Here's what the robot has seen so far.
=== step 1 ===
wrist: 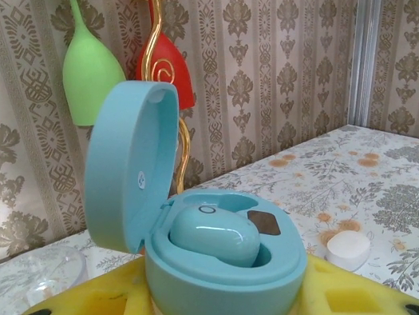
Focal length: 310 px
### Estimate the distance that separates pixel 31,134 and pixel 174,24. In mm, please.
274 millimeters.

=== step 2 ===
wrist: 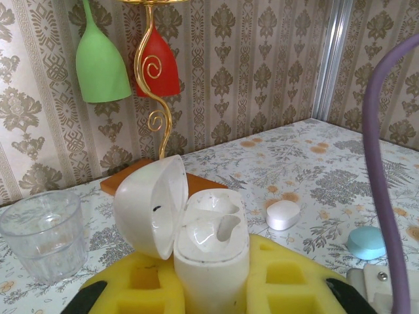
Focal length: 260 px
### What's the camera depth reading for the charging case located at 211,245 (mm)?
65 millimeters.

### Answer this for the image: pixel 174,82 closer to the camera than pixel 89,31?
No.

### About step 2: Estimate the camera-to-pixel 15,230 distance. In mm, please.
298 millimeters.

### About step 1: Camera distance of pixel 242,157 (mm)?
673 millimeters.

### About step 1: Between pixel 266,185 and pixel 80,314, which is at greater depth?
Pixel 266,185.

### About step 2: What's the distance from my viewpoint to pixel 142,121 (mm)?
553 millimeters.

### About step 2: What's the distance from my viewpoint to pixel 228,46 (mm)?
608 millimeters.

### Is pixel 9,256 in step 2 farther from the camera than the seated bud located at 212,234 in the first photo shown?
Yes.

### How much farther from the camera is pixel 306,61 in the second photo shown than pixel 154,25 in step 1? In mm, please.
442 millimeters.

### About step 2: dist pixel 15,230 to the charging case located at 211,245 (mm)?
335 millimeters.

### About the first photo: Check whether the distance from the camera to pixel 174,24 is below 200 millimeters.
No.

